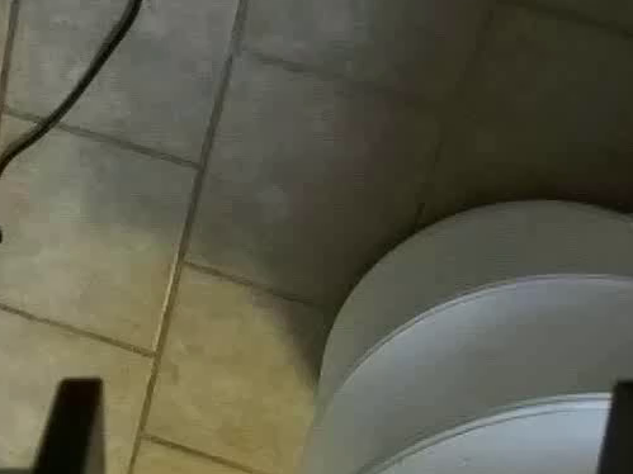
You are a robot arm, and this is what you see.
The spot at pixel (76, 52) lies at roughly 4.2 ft from the camera.
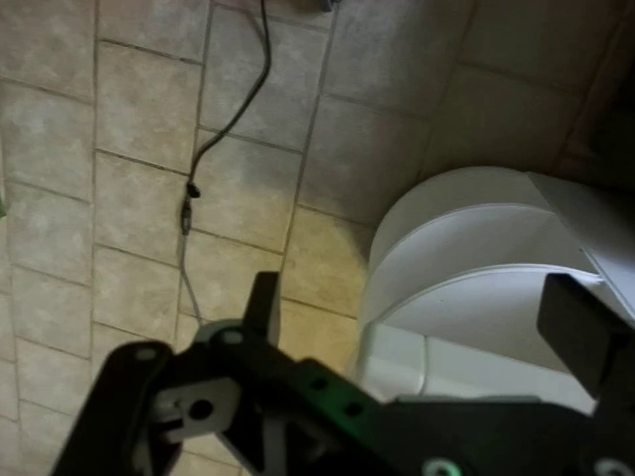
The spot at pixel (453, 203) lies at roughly 3.2 ft from the camera.
